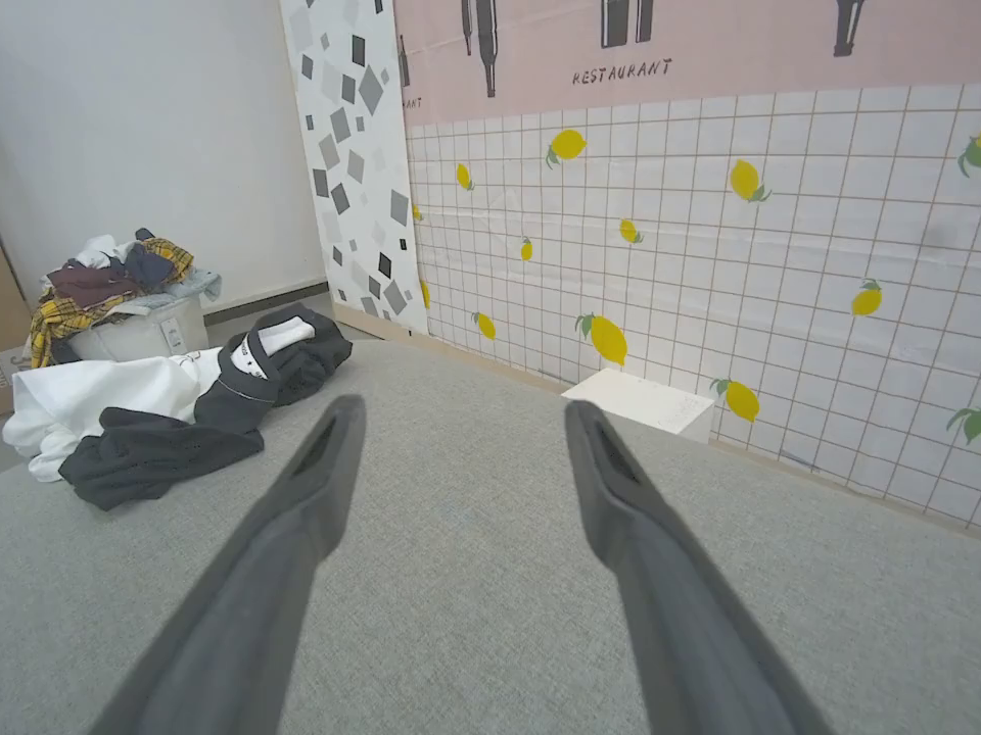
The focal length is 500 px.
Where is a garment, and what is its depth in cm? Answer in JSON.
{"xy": [153, 450], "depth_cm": 37.5}
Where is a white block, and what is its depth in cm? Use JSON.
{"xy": [662, 406], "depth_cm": 83.1}
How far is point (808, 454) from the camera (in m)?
0.74
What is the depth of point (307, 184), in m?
1.99
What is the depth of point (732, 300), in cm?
75.8
